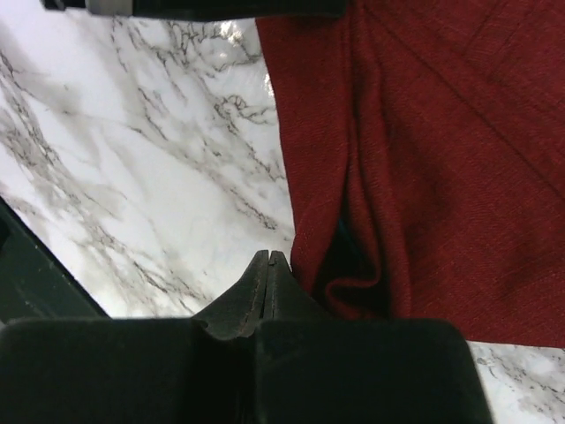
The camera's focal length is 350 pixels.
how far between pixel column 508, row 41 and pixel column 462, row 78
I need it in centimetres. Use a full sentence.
The real-world distance between pixel column 508, row 41 and pixel column 462, row 78 is approximately 2 centimetres.
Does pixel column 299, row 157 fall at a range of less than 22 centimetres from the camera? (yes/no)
yes
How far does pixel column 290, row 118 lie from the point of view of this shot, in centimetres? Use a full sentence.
From the viewpoint of this photo, pixel column 290, row 118 is 15 centimetres away.
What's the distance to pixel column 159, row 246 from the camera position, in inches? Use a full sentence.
The range from the camera to pixel column 159, row 246 is 9 inches.
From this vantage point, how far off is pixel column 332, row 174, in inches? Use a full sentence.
The camera sees pixel column 332, row 174 at a depth of 6 inches.
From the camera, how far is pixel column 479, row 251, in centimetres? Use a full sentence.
Seen from the camera, pixel column 479, row 251 lies at a depth of 14 centimetres.
